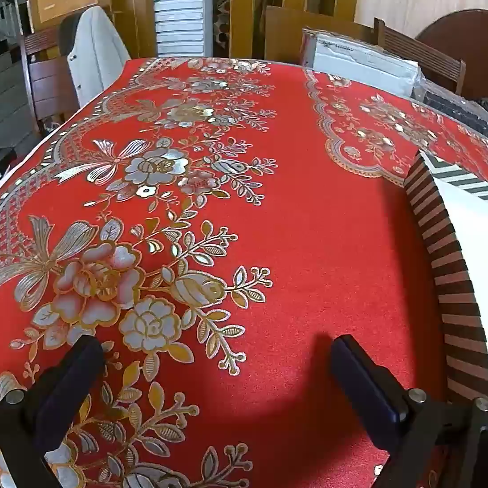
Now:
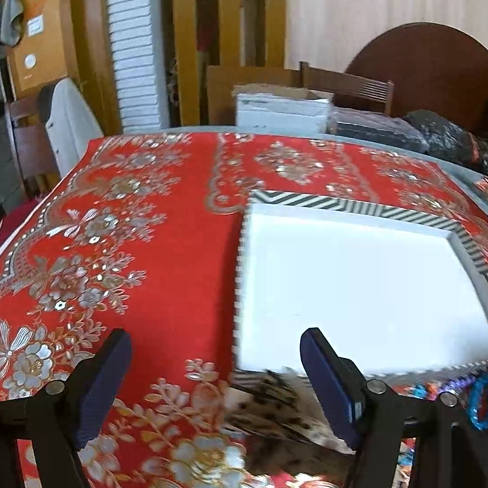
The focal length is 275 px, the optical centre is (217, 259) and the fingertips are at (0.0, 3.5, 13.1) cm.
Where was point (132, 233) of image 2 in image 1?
[222, 185]
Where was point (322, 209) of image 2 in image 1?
[481, 199]
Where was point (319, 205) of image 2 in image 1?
[480, 192]
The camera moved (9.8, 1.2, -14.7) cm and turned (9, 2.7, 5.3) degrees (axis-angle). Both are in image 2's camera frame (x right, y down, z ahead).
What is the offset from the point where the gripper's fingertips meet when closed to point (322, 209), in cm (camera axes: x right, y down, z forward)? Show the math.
Same point in image 1: (481, 199)
Lens distortion: too large to triangulate
Depth: about 32.6 cm
Right of the camera: about 13.3 cm
Down from the camera: about -6.3 cm
From the fingertips = (right, down, depth) - fingertips = (13.3, -6.3, 32.6) - (0.0, 3.5, 13.1) = (13.3, -9.8, 19.5) cm
Between the fingers? no
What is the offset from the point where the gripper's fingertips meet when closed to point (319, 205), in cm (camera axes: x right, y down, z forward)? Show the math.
Same point in image 1: (480, 192)
Lens distortion: too large to triangulate
Depth: about 32.4 cm
Right of the camera: about 12.8 cm
Down from the camera: about -6.9 cm
From the fingertips = (right, down, depth) - fingertips = (12.8, -6.9, 32.4) - (0.0, 3.5, 13.1) = (12.8, -10.4, 19.3) cm
Between the fingers? no
